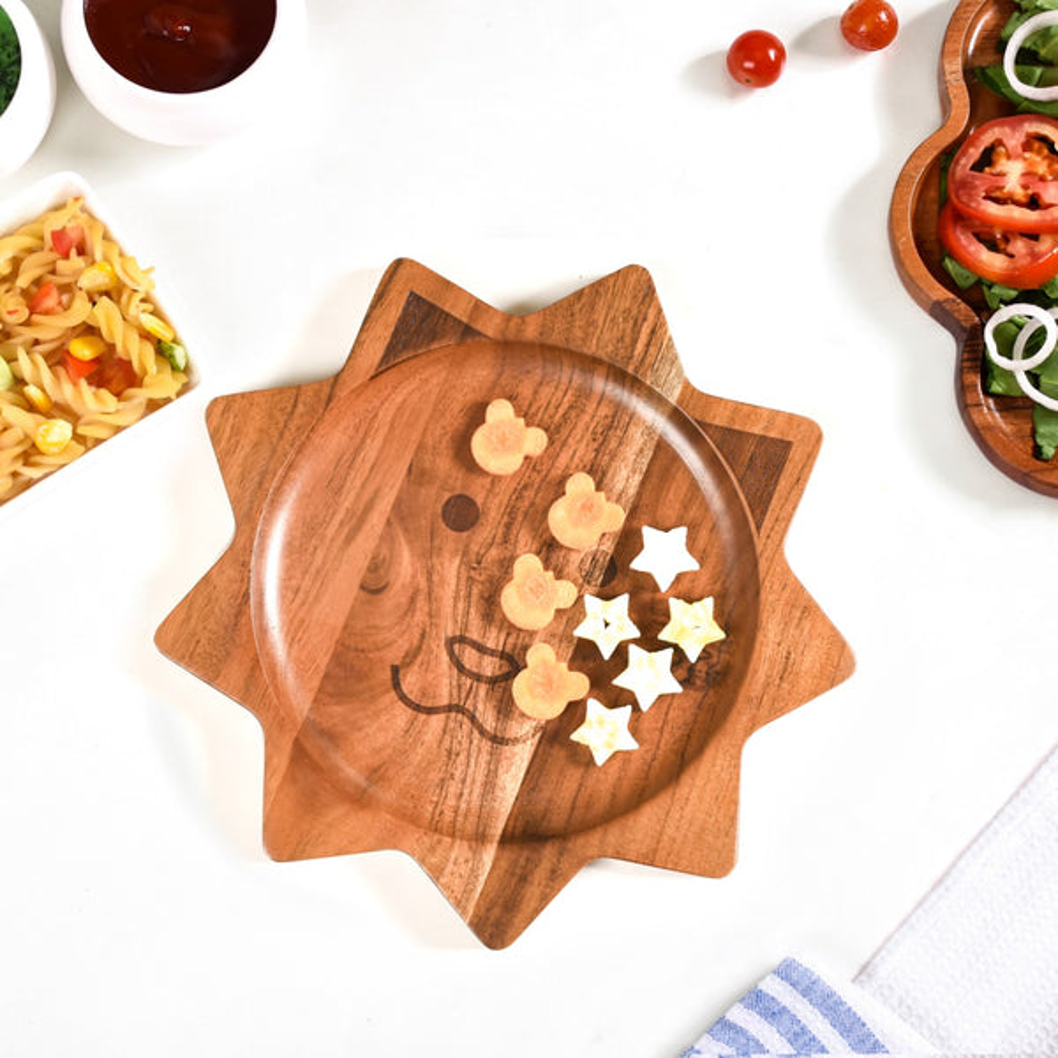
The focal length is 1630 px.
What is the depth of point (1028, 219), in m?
0.680
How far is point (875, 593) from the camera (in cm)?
71.1
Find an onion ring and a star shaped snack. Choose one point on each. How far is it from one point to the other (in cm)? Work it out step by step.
Onion ring: pixel (1020, 351), depth ≈ 69.1 cm
Star shaped snack: pixel (648, 676), depth ≈ 67.5 cm
Difference across the image ≈ 21.0 cm
Depth difference = 69.1 − 67.5 = 1.6 cm
Total distance = √(difference across the image² + depth difference²) = √(21.0² + 1.6²) = 21.1 cm
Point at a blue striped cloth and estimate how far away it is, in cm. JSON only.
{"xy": [806, 1021], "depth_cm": 68.7}
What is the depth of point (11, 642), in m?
0.691
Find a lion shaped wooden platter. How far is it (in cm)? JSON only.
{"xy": [436, 568], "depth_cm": 68.3}
